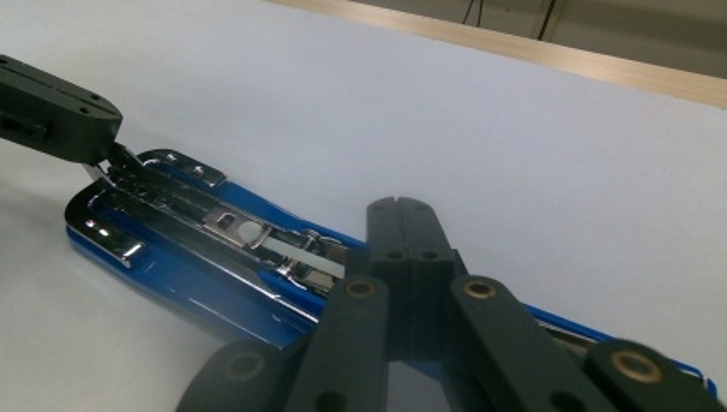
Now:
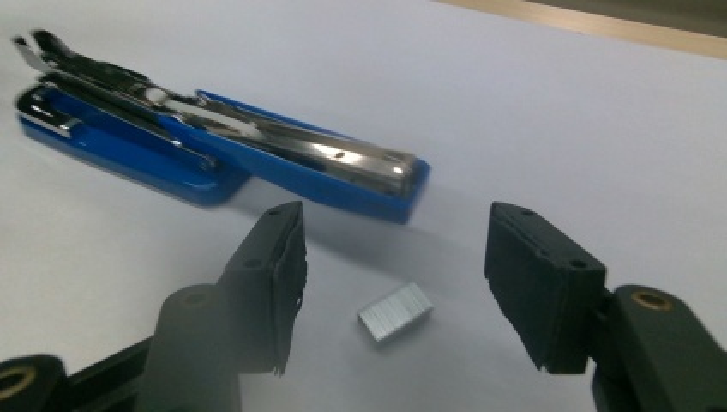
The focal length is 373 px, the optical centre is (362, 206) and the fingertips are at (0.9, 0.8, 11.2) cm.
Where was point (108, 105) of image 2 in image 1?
[186, 238]
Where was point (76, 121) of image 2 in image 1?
[135, 242]
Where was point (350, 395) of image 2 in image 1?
out of view
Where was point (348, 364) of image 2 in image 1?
out of view
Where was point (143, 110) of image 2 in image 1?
[233, 252]
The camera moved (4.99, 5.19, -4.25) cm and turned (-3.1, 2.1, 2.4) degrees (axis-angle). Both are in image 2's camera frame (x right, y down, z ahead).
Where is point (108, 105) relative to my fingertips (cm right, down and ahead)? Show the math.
Same point in image 1: (186, 238)
Lens distortion: small
Without the rotation = (186, 238) rotated by (3.1, -2.1, -2.4) degrees = (171, 226)
Parallax in y = 226 - 105 = 121 px
Pixels from centre = 226 - 206 = 20 px
Depth = (focal length * move down - pixels from centre * move ahead) / parallax = (373 * 5.19 - 20 * (-4.25)) / 121 = (1935.87 - (-85)) / 121 = 2020.87 / 121 = 16.7 cm
Right of the camera = (x - centre x) * depth / focal length = (108 - 362) * 16.7 / 373 = -11.4 cm
Down from the camera = (y - centre y) * depth / focal length = (105 - 206) * 16.7 / 373 = -4.5 cm
Offset = (right, down, depth) - fingertips = (-11.4, -4.5, 16.7) - (0.9, 0.8, 11.2) = (-12.3, -5.3, 5.5) cm
If I closed now, would that point be between the fingertips? no
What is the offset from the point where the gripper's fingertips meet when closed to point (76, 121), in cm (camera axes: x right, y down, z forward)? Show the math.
Same point in image 1: (135, 242)
Lens distortion: small
Without the rotation = (135, 242) rotated by (3.1, -2.1, -2.4) degrees = (118, 232)
Parallax in y = 232 - 121 = 111 px
Pixels from centre = 232 - 206 = 26 px
Depth = (focal length * move down - pixels from centre * move ahead) / parallax = (373 * 5.19 - 26 * (-4.25)) / 111 = (1935.87 - (-110.5)) / 111 = 2046.37 / 111 = 18.4 cm
Right of the camera = (x - centre x) * depth / focal length = (76 - 362) * 18.4 / 373 = -14.1 cm
Down from the camera = (y - centre y) * depth / focal length = (121 - 206) * 18.4 / 373 = -4.2 cm
Offset = (right, down, depth) - fingertips = (-14.1, -4.2, 18.4) - (0.9, 0.8, 11.2) = (-15.0, -5.0, 7.2) cm
If I closed now, would that point be between the fingertips? no
